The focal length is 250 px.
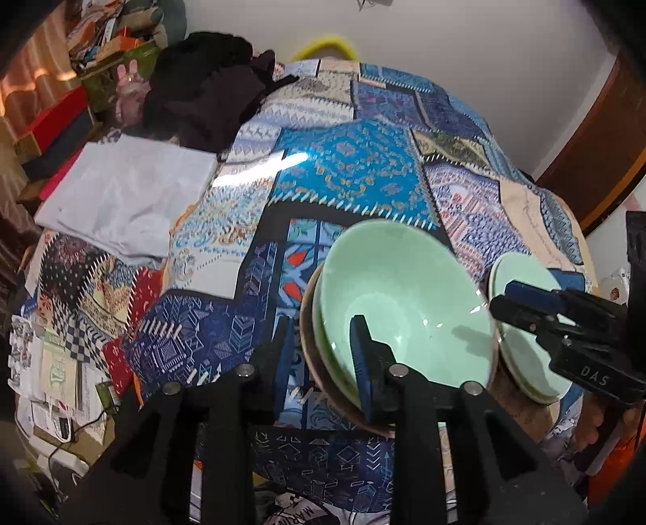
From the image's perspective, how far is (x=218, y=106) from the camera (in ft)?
1.309

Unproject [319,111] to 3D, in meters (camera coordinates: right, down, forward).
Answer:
(-0.010, -0.312, 0.450)

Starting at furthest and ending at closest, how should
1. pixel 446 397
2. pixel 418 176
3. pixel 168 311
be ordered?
pixel 418 176, pixel 168 311, pixel 446 397

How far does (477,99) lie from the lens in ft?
3.883

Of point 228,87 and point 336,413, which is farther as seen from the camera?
point 228,87

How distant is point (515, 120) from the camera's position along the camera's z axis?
4.052 ft

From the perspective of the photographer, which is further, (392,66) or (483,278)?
(392,66)

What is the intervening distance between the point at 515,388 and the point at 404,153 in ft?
1.199

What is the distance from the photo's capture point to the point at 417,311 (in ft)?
0.543

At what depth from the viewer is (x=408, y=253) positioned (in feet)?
0.536

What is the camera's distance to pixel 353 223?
0.256 m

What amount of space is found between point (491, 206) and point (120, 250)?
0.652m

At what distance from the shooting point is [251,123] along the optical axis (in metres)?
0.407

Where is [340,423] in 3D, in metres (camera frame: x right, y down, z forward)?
(0.011, 0.113, 0.146)

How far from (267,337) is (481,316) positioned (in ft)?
0.532

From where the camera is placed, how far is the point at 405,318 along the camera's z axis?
0.531 ft

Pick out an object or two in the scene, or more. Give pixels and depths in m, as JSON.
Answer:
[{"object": "folded white cloth", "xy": [125, 198], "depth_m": 0.361}, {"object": "patchwork tablecloth", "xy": [355, 170], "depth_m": 0.312}, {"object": "green bowl", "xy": [408, 307], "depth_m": 0.165}]

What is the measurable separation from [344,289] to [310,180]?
0.179 metres
